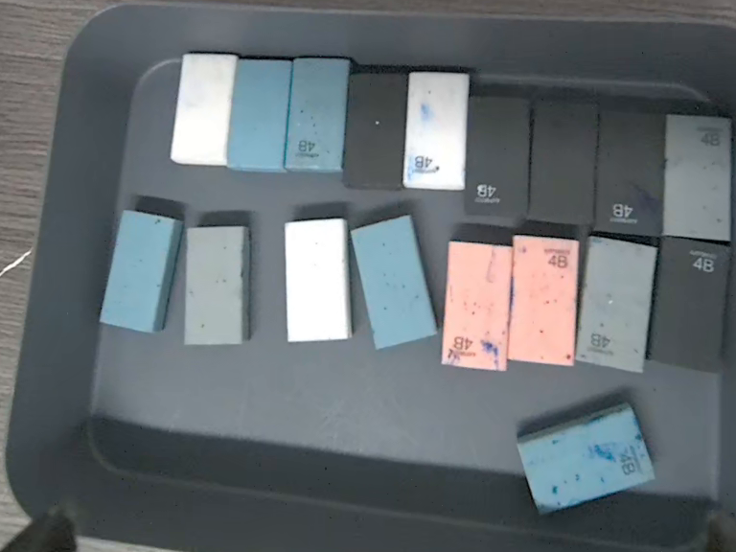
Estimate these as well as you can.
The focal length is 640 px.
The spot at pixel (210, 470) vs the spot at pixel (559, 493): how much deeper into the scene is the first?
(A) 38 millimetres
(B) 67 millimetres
A
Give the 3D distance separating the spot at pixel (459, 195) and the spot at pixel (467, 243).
22 millimetres
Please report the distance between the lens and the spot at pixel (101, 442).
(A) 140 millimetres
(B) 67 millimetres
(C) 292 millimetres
C
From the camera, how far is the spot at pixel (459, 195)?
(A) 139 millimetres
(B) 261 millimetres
B
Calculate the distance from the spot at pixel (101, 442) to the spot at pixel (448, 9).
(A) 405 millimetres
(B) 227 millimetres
B
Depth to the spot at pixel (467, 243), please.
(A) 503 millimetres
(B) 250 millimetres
B
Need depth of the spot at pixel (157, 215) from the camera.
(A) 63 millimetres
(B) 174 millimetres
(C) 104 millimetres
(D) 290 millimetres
D
